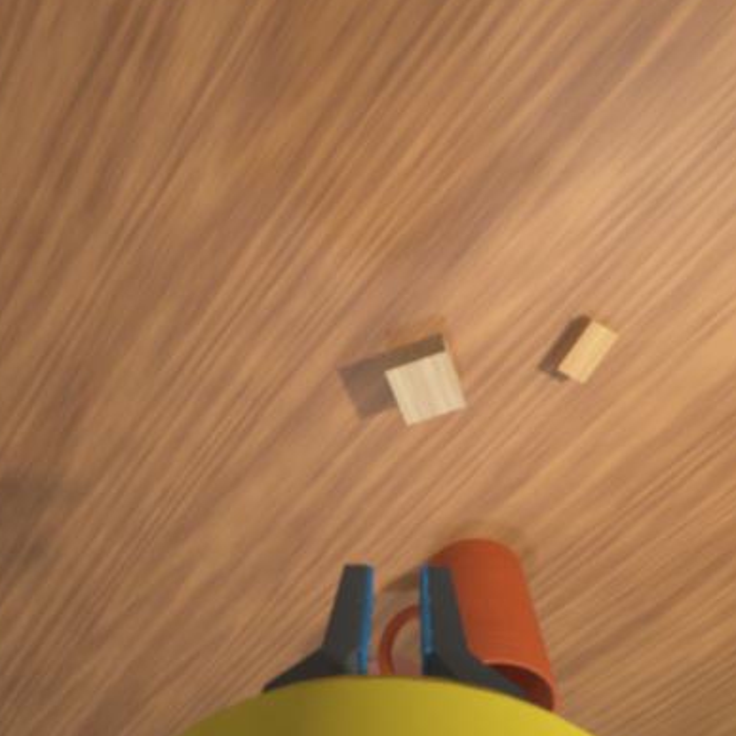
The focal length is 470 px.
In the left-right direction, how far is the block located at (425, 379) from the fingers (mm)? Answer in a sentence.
The off-center distance of the block located at (425, 379) from the gripper centerline is 13 millimeters right.
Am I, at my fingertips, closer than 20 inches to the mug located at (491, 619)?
Yes
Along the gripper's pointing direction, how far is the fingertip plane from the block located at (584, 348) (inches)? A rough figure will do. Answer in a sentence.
To be level with the block located at (584, 348), the gripper must still advance 7 inches.
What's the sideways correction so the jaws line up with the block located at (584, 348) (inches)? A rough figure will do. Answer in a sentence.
The lateral move that lines the hand up with the block located at (584, 348) is 4 inches right.
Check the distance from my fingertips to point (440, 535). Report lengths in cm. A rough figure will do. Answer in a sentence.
Measured at the fingertips, my distance to point (440, 535) is 24 centimeters.
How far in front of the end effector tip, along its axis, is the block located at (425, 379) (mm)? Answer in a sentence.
Counting only the direction the gripper points, the block located at (425, 379) is ahead of the jaw tips by 150 millimeters.
